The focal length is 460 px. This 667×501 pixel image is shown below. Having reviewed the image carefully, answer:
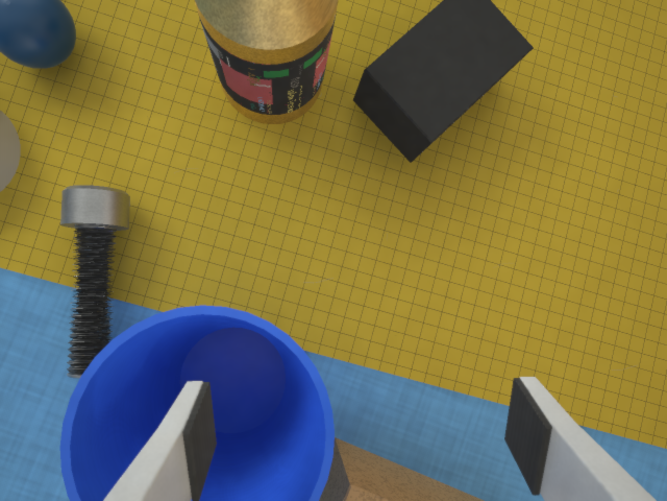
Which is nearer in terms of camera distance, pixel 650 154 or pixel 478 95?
pixel 478 95

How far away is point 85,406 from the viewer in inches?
6.07

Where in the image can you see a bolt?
(94, 248)

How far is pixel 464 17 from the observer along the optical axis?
238 millimetres

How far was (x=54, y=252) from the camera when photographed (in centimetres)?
24.6

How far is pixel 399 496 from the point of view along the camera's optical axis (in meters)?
0.207

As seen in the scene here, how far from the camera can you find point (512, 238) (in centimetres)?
27.4

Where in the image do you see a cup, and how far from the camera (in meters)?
(247, 399), 0.247 meters

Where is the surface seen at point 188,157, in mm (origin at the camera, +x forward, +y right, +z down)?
(257, -81, -52)

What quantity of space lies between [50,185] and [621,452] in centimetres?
35.9

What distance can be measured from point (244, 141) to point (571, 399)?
0.242 meters

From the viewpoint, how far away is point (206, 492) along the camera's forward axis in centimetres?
19.2

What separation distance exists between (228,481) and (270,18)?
189 millimetres

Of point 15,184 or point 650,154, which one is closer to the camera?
point 15,184

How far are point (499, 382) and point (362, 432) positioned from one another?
8.5cm

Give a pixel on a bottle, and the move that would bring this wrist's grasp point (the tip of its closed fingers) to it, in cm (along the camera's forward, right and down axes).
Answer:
[269, 53], offset (4.4, -3.4, -12.6)

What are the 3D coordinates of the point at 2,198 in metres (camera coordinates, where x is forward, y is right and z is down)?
(0.245, -0.176, -0.027)

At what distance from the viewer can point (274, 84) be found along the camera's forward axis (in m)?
0.211

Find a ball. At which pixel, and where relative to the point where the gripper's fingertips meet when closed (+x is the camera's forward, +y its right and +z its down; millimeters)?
[36,32], offset (82, -150, -152)

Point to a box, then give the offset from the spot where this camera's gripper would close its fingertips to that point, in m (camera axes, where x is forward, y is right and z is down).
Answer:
(439, 72), offset (0.095, 0.045, -0.138)

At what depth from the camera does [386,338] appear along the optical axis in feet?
0.859
